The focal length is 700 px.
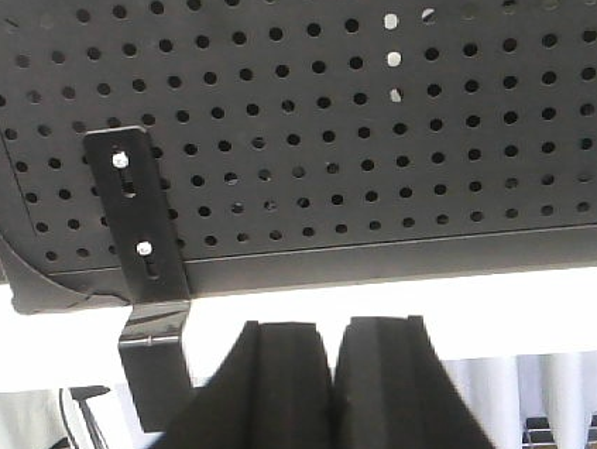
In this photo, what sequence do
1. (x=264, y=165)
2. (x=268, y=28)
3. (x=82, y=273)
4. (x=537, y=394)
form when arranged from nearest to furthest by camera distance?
(x=268, y=28)
(x=264, y=165)
(x=82, y=273)
(x=537, y=394)

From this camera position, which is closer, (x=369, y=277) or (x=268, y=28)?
(x=268, y=28)

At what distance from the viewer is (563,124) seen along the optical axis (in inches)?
12.10

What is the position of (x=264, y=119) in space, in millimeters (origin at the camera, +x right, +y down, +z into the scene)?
(-15, -48, 317)

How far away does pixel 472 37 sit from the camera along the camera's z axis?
29.2 centimetres

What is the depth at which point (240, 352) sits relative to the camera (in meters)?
0.10

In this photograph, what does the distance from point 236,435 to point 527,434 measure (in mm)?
1360

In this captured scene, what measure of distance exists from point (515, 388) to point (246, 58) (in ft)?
3.50

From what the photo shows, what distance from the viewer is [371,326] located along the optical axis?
3.92 inches

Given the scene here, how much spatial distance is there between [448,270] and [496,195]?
4.7 cm

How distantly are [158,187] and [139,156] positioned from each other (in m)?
0.02

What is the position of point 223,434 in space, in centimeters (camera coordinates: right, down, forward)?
(-0.8, 2.3, 8.0)

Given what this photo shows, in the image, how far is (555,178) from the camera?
31.9 centimetres

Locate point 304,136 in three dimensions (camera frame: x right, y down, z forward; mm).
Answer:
(3, -41, 319)

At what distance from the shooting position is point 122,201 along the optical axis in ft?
1.11

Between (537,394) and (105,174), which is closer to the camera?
(105,174)

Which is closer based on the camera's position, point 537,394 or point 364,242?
point 364,242

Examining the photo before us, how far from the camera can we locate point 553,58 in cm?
29.3

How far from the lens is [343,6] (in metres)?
0.29

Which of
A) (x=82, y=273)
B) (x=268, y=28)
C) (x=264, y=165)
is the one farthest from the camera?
(x=82, y=273)

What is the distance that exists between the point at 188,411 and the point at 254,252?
0.880 feet

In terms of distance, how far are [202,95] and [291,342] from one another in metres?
0.23

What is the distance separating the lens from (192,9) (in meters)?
0.30
